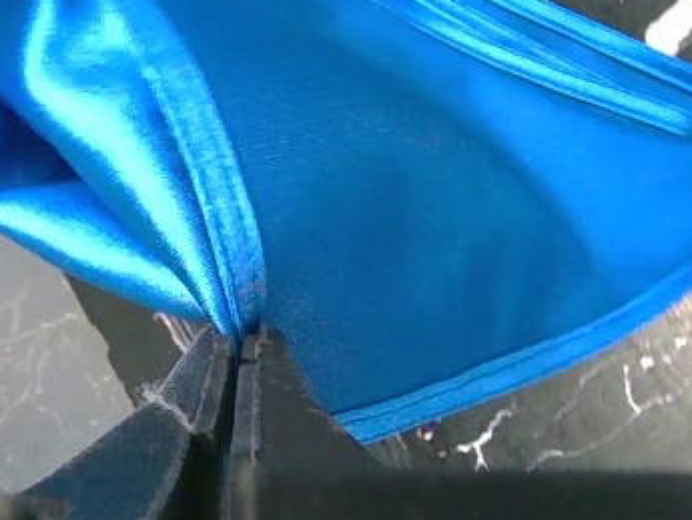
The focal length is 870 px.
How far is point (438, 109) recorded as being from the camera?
19.1 centimetres

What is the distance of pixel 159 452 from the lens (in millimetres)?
88

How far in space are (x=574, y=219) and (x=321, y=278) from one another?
71 mm

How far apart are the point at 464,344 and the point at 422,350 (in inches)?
0.45

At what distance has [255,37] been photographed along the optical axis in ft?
0.556

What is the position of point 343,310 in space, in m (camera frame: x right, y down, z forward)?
(-0.001, 0.010, 0.171)

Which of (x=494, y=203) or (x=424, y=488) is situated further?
(x=494, y=203)

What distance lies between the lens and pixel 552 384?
12.81 inches

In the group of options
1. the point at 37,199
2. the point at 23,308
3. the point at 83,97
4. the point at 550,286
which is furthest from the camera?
the point at 23,308

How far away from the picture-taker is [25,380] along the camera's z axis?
0.502 m

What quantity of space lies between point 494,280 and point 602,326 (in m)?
0.033

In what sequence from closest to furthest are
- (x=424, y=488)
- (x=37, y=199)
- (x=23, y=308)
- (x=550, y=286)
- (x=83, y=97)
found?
(x=424, y=488) → (x=83, y=97) → (x=37, y=199) → (x=550, y=286) → (x=23, y=308)

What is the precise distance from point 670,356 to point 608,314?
10.7 cm

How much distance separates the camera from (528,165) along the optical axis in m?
0.202

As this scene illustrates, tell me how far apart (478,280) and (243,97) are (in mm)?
67

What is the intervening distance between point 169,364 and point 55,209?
263 millimetres

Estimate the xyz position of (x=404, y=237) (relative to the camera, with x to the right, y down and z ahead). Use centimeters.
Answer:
(1.2, -0.5, 18.0)

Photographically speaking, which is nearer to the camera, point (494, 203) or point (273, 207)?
point (273, 207)

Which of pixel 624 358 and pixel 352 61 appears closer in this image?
pixel 352 61

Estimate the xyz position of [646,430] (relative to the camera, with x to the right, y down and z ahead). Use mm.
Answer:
(103, 59, 309)

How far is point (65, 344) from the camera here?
477 millimetres

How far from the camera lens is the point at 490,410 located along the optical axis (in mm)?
340

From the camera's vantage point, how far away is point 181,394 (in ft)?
0.355
